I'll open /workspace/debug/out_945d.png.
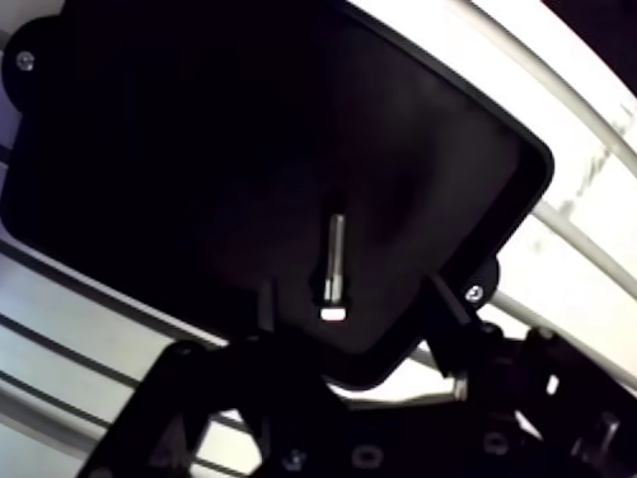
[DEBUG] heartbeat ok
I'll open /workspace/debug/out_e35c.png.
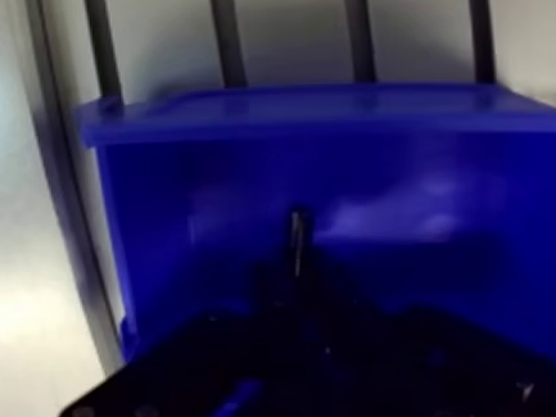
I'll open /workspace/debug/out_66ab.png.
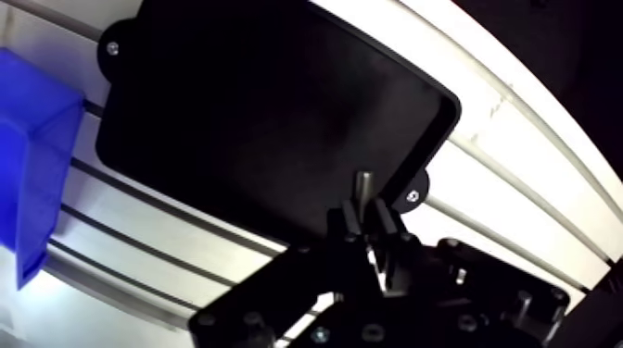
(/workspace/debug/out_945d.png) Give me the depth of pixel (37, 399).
~26.3 centimetres.
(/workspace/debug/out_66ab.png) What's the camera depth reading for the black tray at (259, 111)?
~21.2 centimetres.
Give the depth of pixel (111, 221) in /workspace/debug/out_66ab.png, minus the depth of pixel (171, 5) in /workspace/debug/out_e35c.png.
8.8 centimetres.
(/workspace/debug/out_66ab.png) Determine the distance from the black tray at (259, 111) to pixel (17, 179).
~22.2 centimetres.
